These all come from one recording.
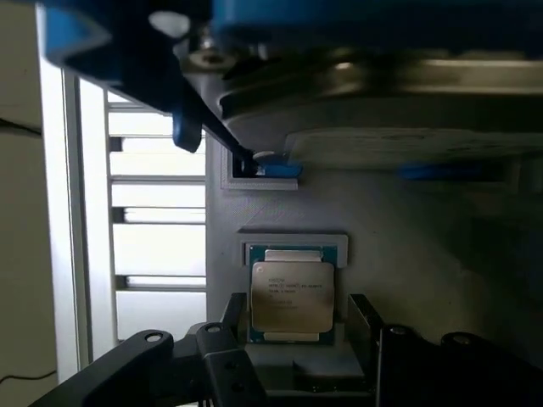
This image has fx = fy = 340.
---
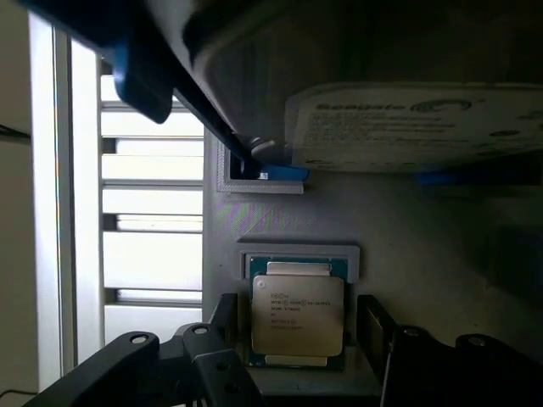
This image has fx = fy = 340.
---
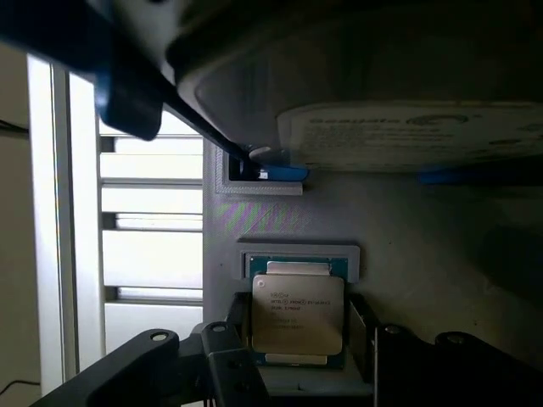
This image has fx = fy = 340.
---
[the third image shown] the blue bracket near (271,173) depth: 15.2 cm.
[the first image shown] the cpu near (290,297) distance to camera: 16.7 cm.
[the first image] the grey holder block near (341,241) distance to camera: 16.7 cm.
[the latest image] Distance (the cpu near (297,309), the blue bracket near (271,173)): 6.2 cm.
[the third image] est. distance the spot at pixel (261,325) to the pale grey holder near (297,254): 3.5 cm.
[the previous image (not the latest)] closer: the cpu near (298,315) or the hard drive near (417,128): The hard drive.
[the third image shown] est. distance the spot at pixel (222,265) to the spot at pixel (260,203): 3.6 cm.
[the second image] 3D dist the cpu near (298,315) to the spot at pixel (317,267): 2.3 cm.
